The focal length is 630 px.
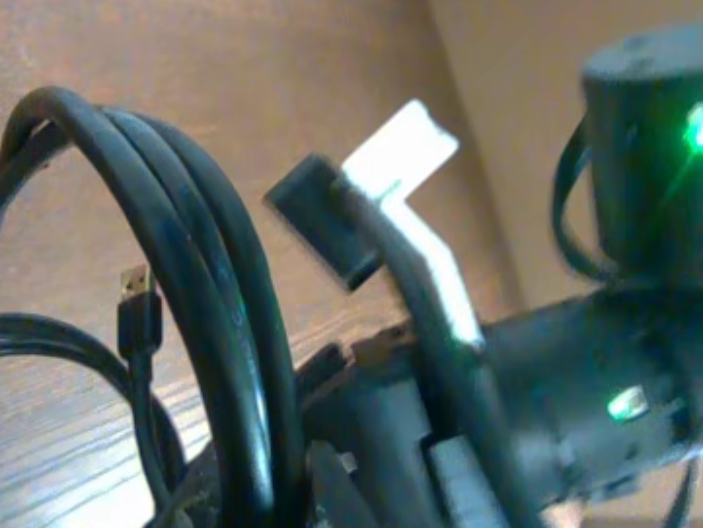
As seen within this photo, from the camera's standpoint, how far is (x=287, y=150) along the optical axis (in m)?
0.494

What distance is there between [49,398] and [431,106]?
62.0 centimetres

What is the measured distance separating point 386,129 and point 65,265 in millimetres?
187

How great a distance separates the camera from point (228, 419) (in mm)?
81

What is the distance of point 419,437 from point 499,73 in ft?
2.608

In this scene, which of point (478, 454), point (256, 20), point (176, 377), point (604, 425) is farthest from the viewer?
point (256, 20)

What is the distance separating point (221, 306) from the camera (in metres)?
0.084

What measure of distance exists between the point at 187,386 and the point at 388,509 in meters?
0.212

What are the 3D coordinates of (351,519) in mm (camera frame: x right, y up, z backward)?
(0, -28, -70)

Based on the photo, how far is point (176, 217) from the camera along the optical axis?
3.41 inches

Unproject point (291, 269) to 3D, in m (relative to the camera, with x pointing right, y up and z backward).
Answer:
(-0.045, -0.004, -0.457)

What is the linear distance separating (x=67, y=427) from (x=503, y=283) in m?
0.654

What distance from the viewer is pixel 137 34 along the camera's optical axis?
381mm

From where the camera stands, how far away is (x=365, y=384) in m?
0.163

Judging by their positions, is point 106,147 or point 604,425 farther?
point 604,425

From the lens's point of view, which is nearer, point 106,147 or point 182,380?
point 106,147

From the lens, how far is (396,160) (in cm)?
19.0

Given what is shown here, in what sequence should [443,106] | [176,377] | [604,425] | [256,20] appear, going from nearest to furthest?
[604,425] → [176,377] → [256,20] → [443,106]

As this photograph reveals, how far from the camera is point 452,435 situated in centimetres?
16.4

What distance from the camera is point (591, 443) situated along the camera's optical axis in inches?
7.13

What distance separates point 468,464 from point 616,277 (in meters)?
0.077

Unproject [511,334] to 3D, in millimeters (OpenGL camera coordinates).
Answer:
(47, -21, -195)

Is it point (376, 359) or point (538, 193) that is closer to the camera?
point (376, 359)
